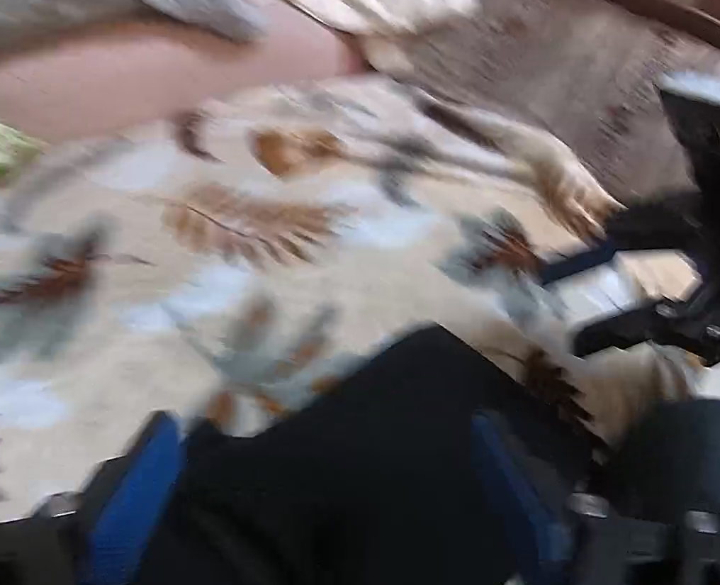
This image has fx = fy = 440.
The range from the camera to the spot at (x=179, y=279) is 283 mm.
The range from the camera to the brown blanket @ (x=593, y=25) is 531 mm.
The range from the camera to the spot at (x=514, y=174) is 481 mm.
